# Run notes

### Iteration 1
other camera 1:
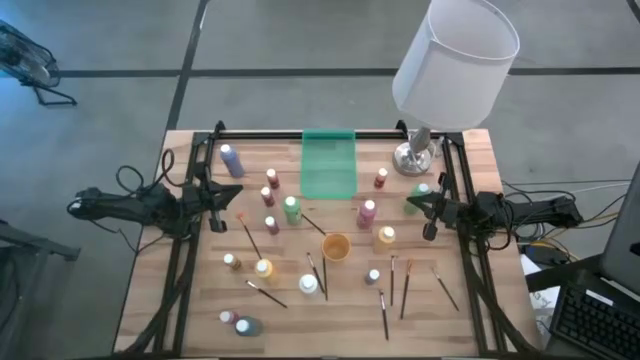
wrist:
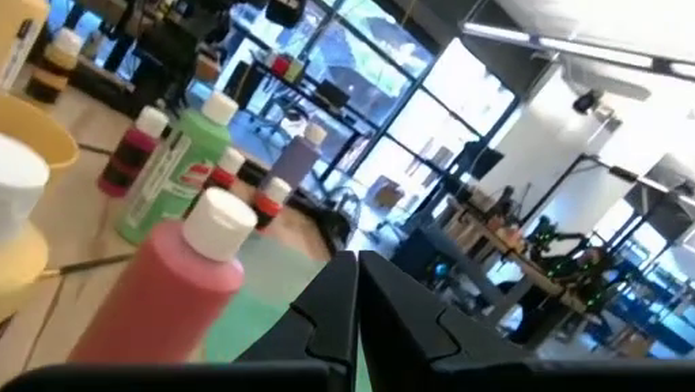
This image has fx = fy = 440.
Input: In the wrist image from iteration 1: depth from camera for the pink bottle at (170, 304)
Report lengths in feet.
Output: around 0.6 ft

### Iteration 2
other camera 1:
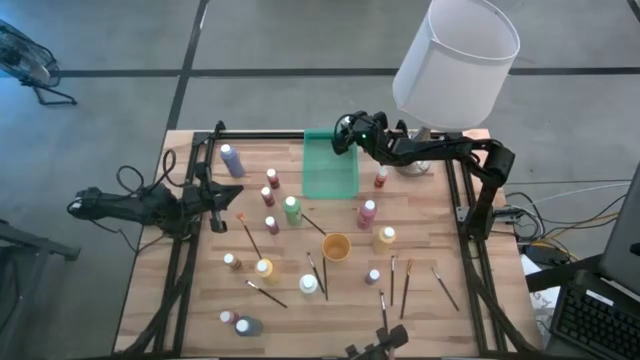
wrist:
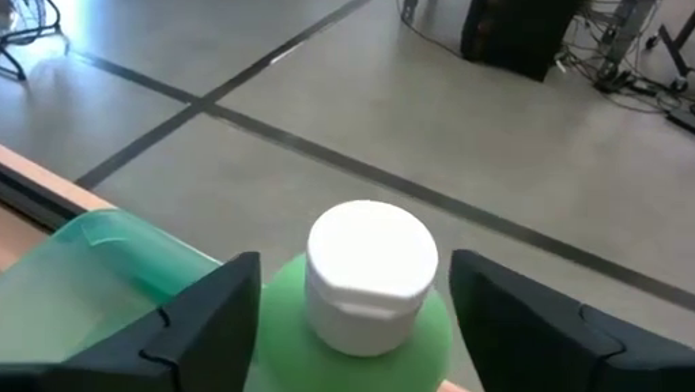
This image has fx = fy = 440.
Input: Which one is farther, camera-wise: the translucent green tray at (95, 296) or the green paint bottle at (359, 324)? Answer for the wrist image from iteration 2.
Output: the translucent green tray

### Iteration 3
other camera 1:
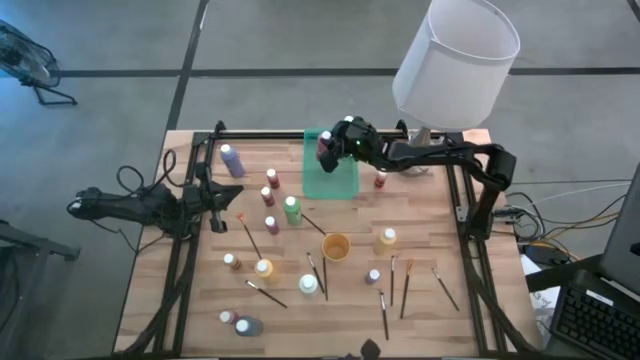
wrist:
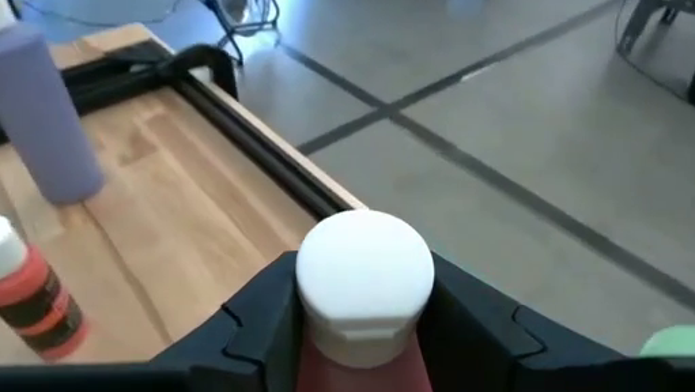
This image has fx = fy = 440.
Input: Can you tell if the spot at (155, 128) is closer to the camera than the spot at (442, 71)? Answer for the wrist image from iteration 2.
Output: yes
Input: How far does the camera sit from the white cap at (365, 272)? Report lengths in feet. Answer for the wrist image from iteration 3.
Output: around 0.3 ft
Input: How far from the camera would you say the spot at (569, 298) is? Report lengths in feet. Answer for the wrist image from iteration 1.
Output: around 10.8 ft
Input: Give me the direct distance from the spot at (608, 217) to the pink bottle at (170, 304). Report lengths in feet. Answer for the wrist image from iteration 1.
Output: around 16.5 ft
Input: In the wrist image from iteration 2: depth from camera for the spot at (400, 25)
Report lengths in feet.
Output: around 8.8 ft
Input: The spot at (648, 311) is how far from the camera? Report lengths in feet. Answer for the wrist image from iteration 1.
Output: around 16.9 ft
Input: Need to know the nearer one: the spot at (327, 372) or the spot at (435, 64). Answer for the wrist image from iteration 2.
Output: the spot at (327, 372)
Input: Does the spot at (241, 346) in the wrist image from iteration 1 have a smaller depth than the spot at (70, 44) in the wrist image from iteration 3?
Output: yes
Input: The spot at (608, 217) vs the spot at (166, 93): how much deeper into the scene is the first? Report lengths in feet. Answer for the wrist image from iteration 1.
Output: around 12.4 ft
